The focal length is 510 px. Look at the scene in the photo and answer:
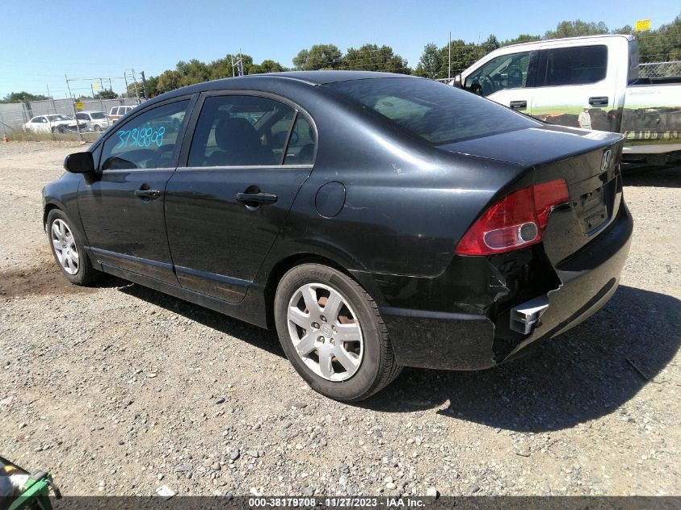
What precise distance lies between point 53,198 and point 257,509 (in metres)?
3.74

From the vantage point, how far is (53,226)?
16.0ft

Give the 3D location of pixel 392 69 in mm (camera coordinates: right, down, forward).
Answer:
(2862, -10273, 28429)

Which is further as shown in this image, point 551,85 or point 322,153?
point 551,85

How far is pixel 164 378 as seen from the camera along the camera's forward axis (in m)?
3.18

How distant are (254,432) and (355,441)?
20.5 inches

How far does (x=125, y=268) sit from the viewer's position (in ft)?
13.3

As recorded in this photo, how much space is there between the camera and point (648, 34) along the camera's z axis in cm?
1920

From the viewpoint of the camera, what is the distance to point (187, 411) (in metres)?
2.82

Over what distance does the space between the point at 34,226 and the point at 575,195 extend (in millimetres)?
7505

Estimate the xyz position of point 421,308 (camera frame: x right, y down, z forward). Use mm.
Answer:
(363, 242, 2309)

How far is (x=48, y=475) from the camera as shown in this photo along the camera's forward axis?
1726mm

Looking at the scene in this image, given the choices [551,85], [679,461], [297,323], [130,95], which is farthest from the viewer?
[130,95]

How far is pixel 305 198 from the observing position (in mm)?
2629

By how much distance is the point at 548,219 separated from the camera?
7.45 ft

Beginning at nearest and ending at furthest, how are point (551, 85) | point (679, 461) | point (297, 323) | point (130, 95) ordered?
point (679, 461) < point (297, 323) < point (551, 85) < point (130, 95)

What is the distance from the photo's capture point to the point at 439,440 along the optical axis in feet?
8.15

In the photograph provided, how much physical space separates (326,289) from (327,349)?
0.34 meters

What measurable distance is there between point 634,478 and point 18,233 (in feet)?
25.0

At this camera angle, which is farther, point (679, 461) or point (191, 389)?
point (191, 389)

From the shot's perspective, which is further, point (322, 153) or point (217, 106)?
point (217, 106)

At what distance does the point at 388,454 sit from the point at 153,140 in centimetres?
275

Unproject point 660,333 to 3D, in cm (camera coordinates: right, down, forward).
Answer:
(205, 51, 329)
